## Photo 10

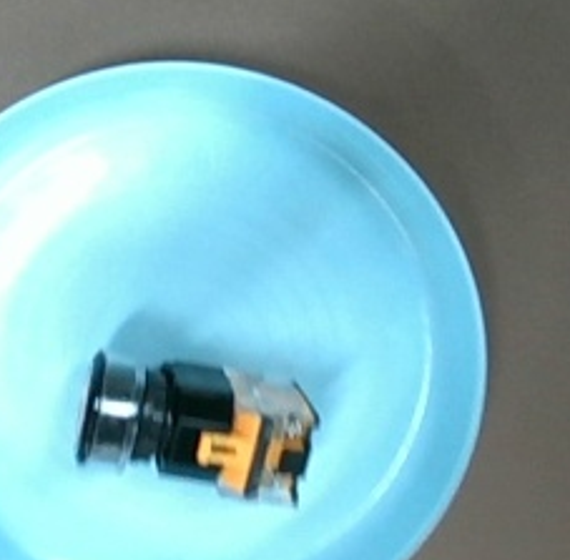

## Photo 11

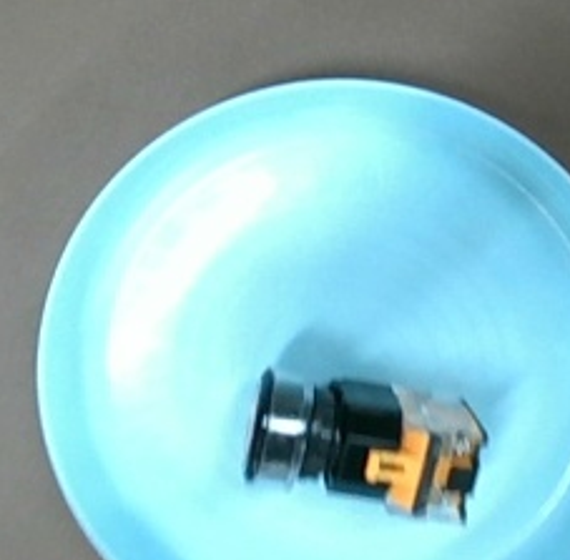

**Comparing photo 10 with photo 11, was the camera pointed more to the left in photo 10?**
no

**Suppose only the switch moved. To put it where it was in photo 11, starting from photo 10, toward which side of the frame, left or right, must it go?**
right

